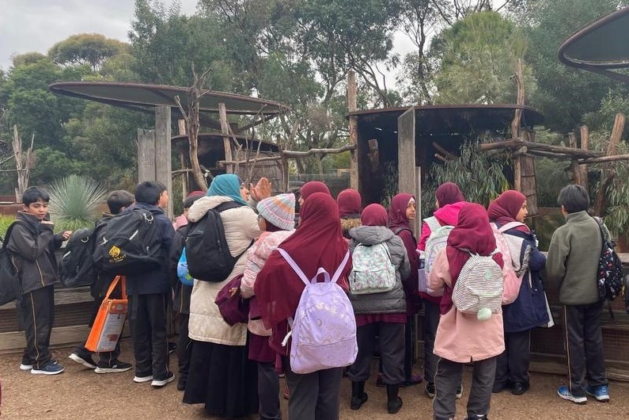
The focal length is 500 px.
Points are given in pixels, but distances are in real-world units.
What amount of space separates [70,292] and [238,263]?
2624 millimetres

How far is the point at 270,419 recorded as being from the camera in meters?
3.22

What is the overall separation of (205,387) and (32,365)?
2090 millimetres

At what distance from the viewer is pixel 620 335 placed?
406 cm

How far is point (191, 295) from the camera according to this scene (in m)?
3.74

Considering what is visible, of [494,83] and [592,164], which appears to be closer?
[592,164]

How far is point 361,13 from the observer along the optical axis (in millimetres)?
21383

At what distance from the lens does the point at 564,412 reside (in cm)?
365

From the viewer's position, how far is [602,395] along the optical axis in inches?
149

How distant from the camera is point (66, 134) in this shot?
22.7m

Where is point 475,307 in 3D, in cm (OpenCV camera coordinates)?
(97, 58, 303)

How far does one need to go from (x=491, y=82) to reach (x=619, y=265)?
418 inches

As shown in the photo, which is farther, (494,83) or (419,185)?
(494,83)

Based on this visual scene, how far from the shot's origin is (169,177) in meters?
6.24

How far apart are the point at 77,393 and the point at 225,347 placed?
1.59m

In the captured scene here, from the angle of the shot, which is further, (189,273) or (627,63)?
(627,63)

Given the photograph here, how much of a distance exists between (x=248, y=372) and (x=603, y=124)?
951cm

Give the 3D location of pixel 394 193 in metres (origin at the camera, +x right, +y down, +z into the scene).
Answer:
(1.50, -0.30, 9.44)

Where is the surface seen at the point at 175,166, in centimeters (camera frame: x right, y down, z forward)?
(-437, -138, 1582)

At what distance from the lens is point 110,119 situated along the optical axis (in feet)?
54.9

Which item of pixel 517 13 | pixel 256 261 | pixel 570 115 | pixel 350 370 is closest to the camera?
pixel 256 261

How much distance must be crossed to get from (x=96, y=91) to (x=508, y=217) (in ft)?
22.9

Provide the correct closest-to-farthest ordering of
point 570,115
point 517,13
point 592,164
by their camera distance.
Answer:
point 592,164
point 570,115
point 517,13
